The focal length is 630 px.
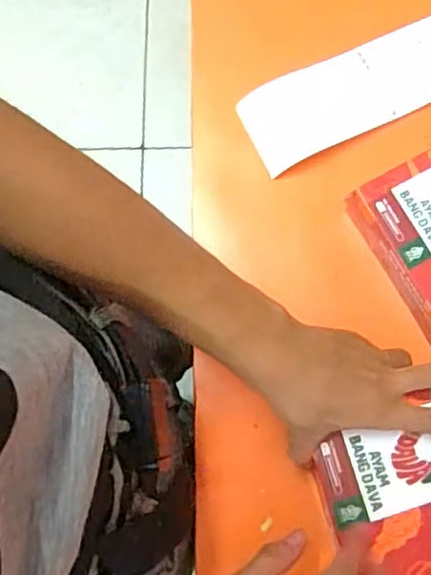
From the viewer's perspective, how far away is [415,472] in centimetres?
46.4

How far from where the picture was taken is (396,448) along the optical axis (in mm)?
469

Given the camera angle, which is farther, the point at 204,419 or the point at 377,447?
the point at 204,419

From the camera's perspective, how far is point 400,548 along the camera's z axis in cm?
45.4

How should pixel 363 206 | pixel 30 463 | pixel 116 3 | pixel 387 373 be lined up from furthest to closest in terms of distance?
pixel 116 3, pixel 363 206, pixel 387 373, pixel 30 463

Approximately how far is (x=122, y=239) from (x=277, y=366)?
0.407 feet

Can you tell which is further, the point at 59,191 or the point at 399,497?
the point at 399,497

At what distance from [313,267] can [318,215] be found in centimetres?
4.7

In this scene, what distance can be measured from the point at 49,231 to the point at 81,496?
0.14 meters

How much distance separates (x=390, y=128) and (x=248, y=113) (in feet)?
0.43

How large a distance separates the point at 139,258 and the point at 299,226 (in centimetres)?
23.2

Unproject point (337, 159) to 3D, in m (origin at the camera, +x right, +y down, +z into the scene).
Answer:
(0.110, -0.116, 0.557)

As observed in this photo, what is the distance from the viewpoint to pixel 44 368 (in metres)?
0.26

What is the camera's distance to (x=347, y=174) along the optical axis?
555mm

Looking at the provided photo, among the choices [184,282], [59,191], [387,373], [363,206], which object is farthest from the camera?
[363,206]

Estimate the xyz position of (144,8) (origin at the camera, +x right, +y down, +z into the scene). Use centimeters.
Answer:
(-16.7, -66.2, 146.4)

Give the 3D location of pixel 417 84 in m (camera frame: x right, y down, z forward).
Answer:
(0.191, -0.193, 0.570)

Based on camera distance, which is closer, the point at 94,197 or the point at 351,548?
the point at 94,197

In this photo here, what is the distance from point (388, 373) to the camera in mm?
448

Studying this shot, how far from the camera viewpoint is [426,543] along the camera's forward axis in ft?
1.49

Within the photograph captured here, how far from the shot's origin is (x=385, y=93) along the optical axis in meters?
0.57

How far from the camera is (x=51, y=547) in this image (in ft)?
0.92

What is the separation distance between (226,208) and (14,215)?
0.860ft
